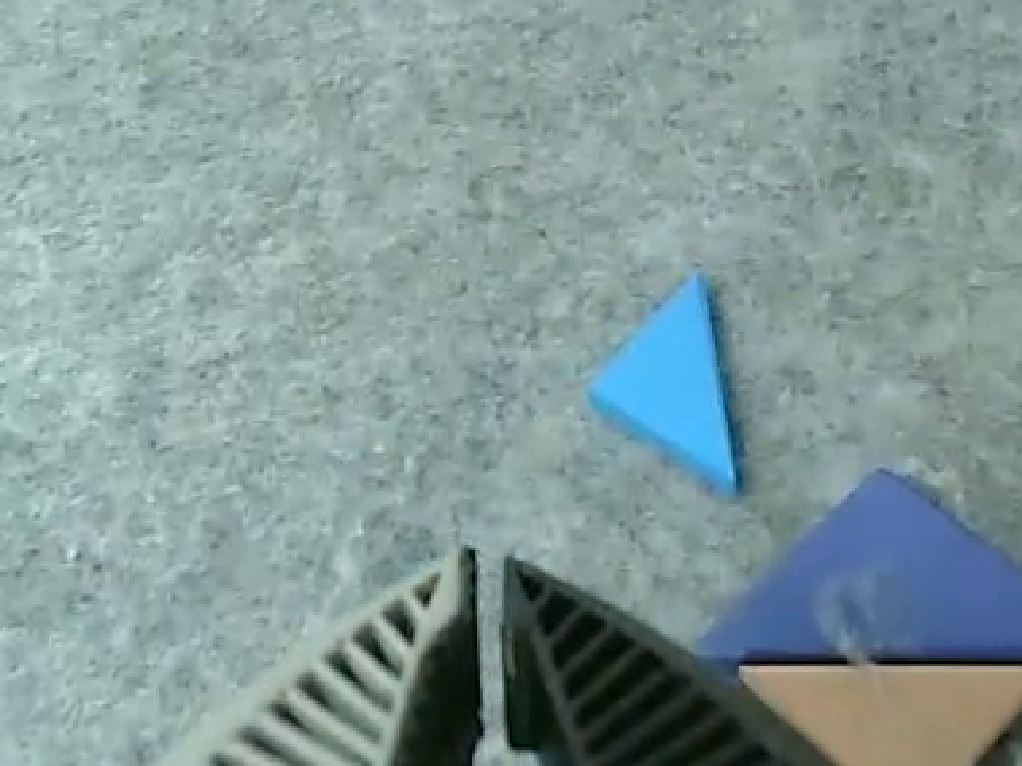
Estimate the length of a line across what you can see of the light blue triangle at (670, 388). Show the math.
True size ≈ 2.5 cm
Edges: (592, 400), (726, 381)
Size in pixels = √((726 - 592)² + (400 - 381)²) = 135 px
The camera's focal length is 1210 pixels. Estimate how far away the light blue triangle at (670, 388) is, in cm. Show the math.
Depth = focal length × true size / size in pixels = 1210 × 2.5 / 135 = 22.4 cm
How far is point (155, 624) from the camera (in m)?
0.22
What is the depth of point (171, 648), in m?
0.21
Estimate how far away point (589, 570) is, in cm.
21.0
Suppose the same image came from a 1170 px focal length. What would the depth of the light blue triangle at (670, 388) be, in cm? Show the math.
Depth = focal length × true size / size in pixels = 1170 × 2.5 / 135 = 21.7 cm
